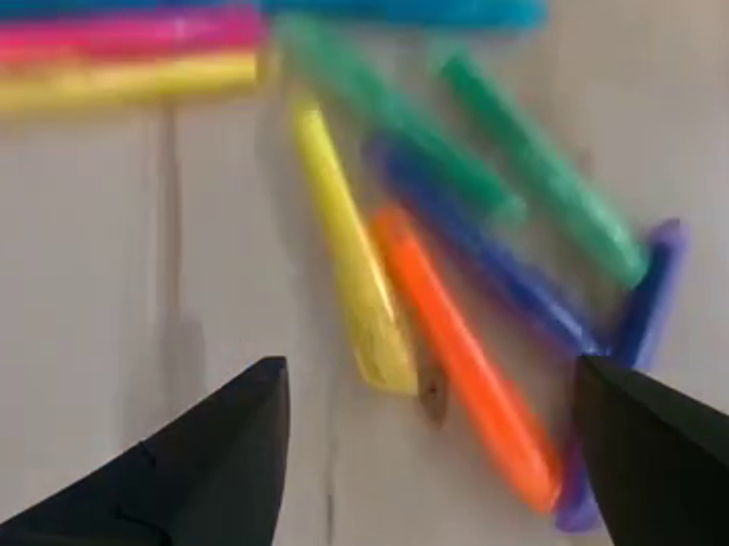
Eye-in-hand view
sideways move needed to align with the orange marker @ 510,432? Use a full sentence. Measured left/right from the fingertips, the orange marker @ 510,432 sits 0.9 inches right.
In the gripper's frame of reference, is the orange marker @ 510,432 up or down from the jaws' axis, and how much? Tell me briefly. The gripper should go 1.7 inches down.
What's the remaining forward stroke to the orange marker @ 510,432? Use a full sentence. The approach-axis offset between the TCP and the orange marker @ 510,432 is 2.0 inches.
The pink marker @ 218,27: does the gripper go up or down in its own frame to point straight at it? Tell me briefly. The gripper should go up.
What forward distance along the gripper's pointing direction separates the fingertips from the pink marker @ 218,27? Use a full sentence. In the gripper's forward direction, the gap from the tips to the pink marker @ 218,27 measures 4.1 inches.
